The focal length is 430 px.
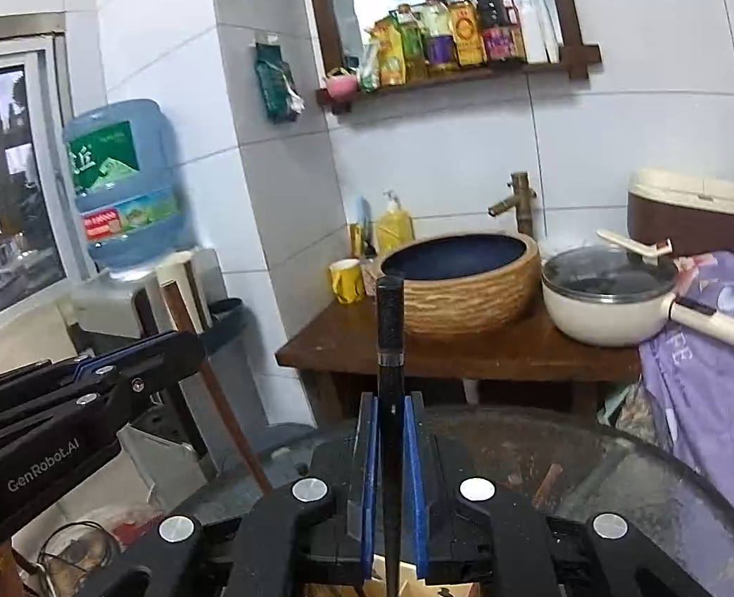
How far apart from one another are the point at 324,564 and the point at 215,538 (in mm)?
22

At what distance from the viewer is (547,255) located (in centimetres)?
107.4

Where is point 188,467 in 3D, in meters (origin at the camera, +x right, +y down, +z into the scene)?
(-0.466, 0.435, 0.997)

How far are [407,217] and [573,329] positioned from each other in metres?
0.613

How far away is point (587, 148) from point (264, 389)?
1.080 m

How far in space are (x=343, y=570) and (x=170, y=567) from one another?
0.099 feet

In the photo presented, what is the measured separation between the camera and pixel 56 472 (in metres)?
0.078

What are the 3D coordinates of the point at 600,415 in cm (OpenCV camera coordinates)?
(46.4, 23.7, 75.4)

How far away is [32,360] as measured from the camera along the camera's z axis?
2.819 ft

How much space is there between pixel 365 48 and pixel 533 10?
1.474 ft

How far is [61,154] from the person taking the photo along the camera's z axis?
93.9cm

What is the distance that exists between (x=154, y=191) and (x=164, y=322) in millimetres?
299

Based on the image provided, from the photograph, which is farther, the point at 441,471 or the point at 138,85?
the point at 138,85

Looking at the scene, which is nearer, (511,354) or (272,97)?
(511,354)

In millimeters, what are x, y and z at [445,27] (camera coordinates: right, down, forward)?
(186, -662, 900)

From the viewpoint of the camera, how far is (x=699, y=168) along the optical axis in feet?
2.723

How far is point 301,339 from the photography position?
1053 mm

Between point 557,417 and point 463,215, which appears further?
point 463,215

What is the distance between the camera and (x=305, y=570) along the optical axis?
66 mm

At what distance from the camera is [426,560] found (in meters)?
0.065

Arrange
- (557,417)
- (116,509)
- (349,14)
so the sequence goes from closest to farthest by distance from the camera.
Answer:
1. (557,417)
2. (116,509)
3. (349,14)

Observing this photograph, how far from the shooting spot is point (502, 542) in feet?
0.208

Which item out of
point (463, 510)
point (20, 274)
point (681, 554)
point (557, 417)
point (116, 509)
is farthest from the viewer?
point (20, 274)
